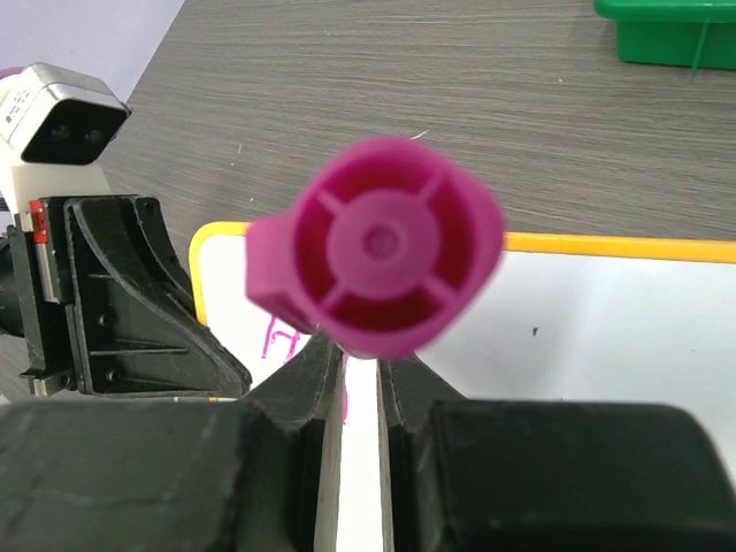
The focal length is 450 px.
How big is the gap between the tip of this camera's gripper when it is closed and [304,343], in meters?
0.059

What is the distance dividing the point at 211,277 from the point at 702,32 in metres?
0.295

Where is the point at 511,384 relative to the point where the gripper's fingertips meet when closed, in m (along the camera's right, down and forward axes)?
(0.055, 0.022, 0.016)

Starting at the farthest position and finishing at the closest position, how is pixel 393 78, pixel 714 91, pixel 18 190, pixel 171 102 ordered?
pixel 171 102 > pixel 393 78 > pixel 714 91 > pixel 18 190

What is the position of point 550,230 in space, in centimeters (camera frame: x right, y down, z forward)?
(11.5, -2.9, 28.7)

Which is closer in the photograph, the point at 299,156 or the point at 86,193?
the point at 86,193

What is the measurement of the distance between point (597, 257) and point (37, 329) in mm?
244

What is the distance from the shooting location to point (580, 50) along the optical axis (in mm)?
320

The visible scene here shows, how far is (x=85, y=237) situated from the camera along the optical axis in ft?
0.705

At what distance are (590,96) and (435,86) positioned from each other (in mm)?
119

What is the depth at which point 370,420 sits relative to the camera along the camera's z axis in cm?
19.7

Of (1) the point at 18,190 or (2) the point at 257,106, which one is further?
(2) the point at 257,106

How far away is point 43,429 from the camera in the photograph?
3.3 centimetres

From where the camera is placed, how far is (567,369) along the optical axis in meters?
0.154

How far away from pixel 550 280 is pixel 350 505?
0.145 metres

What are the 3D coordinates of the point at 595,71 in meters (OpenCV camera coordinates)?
(0.157, -0.142, 0.310)

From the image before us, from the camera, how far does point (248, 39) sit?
50.3 centimetres

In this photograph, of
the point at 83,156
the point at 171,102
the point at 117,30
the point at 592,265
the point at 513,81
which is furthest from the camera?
the point at 117,30

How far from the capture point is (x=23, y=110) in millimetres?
203

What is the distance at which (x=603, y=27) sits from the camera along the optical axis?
0.318 meters

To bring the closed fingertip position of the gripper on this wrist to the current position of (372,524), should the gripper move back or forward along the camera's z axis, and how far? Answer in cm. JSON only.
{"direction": "forward", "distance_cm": 6.4}

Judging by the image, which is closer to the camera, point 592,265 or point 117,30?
point 592,265

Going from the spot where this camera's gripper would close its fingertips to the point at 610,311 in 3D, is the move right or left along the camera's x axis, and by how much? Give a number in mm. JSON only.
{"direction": "right", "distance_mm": 81}

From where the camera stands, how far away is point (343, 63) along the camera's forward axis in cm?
42.2

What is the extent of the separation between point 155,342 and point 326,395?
0.569ft

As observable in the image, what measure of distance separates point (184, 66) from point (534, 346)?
55.4cm

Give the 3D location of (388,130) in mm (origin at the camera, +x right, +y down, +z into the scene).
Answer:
(15, -120, 372)
